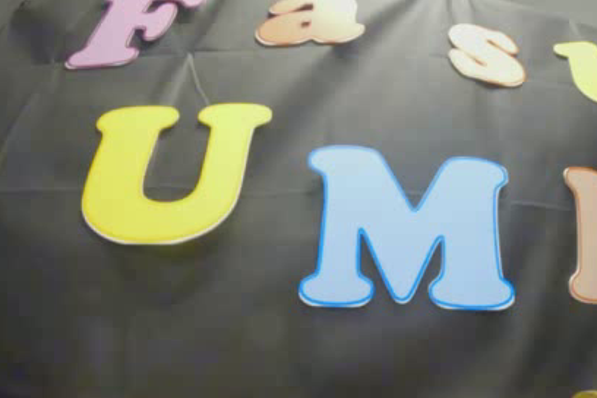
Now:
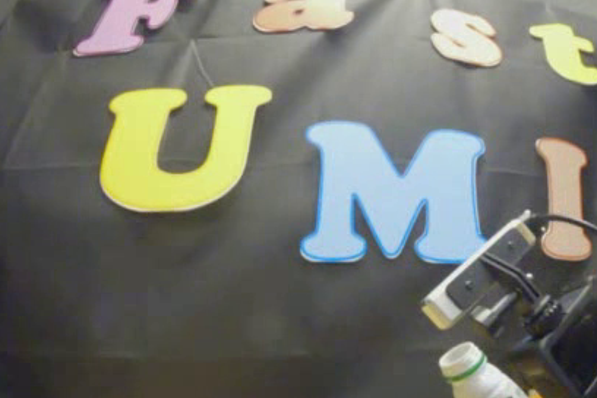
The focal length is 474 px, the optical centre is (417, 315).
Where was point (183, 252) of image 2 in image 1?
[170, 289]
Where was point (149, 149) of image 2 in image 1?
[136, 174]
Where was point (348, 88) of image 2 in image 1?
[357, 109]
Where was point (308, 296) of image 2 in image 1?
[306, 343]
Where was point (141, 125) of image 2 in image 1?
[128, 145]
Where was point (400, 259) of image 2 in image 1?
[411, 305]
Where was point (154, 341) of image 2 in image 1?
[136, 387]
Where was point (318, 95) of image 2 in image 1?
[323, 116]
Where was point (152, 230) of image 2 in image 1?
[137, 263]
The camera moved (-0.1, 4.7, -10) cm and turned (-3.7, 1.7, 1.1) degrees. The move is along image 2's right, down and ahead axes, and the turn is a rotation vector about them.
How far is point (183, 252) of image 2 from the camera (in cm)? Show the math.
Match in image 1: (170, 289)
Lens distortion: too large to triangulate
Estimated depth ≈ 78.9 cm
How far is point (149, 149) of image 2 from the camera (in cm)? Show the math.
Match in image 1: (136, 174)
Lens distortion: too large to triangulate
Estimated depth ≈ 77.0 cm
